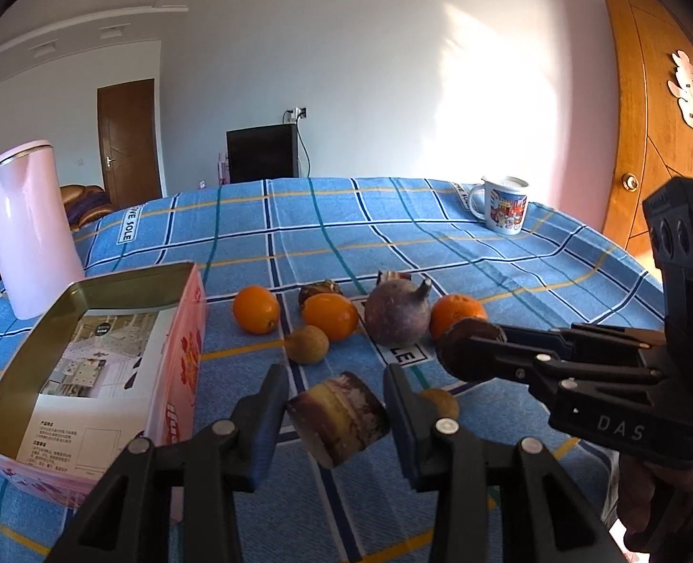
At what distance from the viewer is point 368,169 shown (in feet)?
4.852

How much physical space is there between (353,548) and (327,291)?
0.187 meters

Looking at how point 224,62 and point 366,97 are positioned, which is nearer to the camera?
point 366,97

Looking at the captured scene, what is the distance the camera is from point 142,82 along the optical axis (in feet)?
8.630

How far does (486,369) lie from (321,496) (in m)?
0.105

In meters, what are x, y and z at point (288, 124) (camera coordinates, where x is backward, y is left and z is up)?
(-1.484, 0.322, 0.908)

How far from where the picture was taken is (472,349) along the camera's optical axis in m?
0.142

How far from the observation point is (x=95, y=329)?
198 mm

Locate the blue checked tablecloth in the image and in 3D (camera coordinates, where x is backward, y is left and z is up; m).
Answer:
(439, 239), at (-0.412, -0.137, 0.063)

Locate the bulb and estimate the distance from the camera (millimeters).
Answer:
(463, 332), 152 millimeters

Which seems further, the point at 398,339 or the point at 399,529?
the point at 398,339

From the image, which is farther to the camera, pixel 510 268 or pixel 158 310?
pixel 510 268

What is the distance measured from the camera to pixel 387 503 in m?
0.107

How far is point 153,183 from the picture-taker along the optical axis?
3.471 metres

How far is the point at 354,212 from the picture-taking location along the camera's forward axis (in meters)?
0.462

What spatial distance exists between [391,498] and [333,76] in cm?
177.8

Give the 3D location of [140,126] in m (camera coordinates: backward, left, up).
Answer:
(-2.936, 2.869, 2.276)

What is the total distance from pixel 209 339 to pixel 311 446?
0.147m

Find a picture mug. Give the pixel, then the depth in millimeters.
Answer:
[503,206], 453 millimeters

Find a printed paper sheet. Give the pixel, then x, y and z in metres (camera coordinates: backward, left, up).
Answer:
(91, 368), at (-0.159, 0.205, -0.067)

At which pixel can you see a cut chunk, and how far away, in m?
[339, 420], 0.093 m

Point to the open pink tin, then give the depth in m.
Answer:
(179, 353), 0.145 m

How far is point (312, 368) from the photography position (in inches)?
7.40
